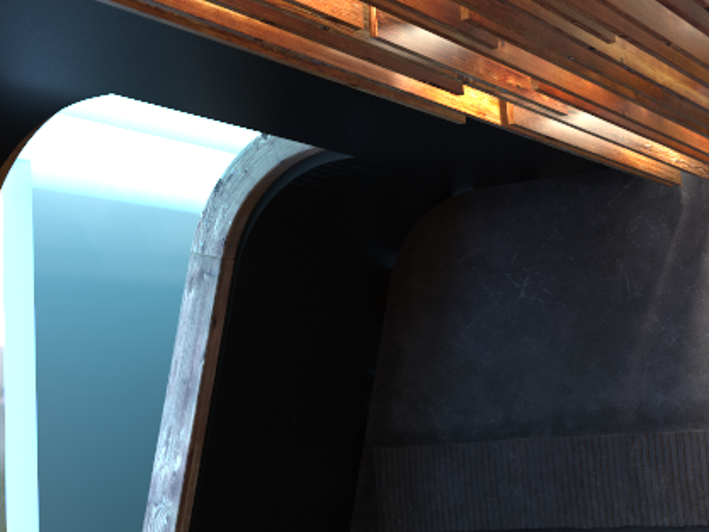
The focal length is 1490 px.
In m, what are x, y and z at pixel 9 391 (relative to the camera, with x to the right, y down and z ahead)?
(-1.72, 0.62, 7.52)

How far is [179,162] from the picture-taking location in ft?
28.6

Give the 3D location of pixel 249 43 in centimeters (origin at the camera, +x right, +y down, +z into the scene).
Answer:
(-30, -63, 418)

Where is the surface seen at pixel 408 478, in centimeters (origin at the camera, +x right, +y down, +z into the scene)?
(29, 112, 815)

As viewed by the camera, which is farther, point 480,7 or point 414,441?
point 414,441

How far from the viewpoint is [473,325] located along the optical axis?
26.4ft

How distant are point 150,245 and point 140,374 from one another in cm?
73

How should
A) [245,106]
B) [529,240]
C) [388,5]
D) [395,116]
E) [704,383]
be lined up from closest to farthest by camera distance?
[388,5] → [245,106] → [395,116] → [704,383] → [529,240]

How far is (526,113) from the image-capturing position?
18.5ft

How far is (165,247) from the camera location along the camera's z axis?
853 cm

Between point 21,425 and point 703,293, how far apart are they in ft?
11.2

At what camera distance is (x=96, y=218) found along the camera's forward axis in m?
7.99

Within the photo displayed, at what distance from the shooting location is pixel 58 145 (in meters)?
7.76

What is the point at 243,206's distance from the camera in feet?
22.5

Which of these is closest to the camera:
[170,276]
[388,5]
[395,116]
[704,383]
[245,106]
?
[388,5]

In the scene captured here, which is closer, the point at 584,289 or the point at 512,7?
the point at 512,7

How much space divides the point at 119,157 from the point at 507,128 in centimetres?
317

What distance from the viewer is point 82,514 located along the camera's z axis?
7.67 metres

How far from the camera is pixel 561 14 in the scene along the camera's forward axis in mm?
4054

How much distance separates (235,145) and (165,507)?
2.75m

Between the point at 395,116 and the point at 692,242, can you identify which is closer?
the point at 395,116

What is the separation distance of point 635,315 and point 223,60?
3509 mm

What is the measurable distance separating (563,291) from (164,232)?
2302 mm
